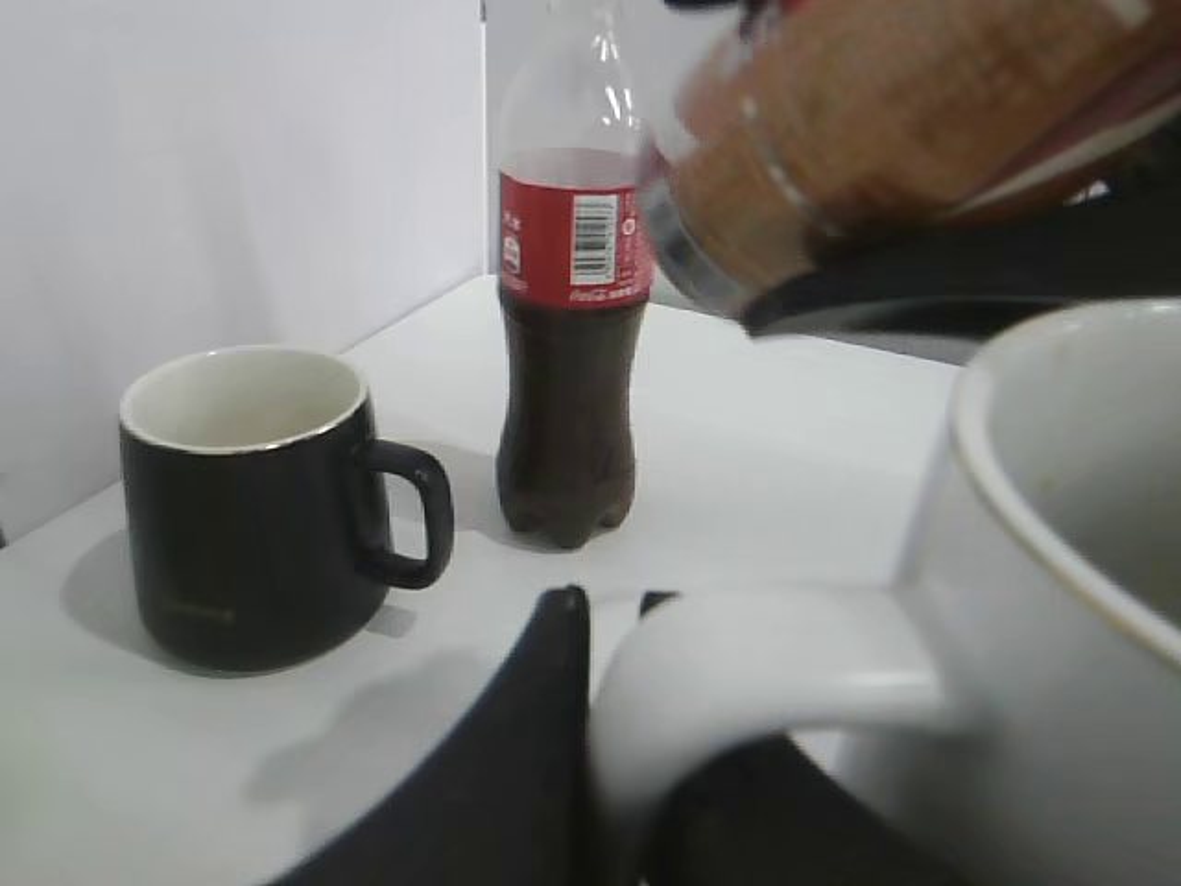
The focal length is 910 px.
Question: If a tape measure were stretched from the black mug to the red-labelled cola bottle at pixel (569, 333), which way would it unroll in the image, right or left?
Answer: Right.

Question: Leave the leftmost of the two items and take the other. Which one gets taken, the black mug or the red-labelled cola bottle at pixel (569, 333)?
Answer: The red-labelled cola bottle.

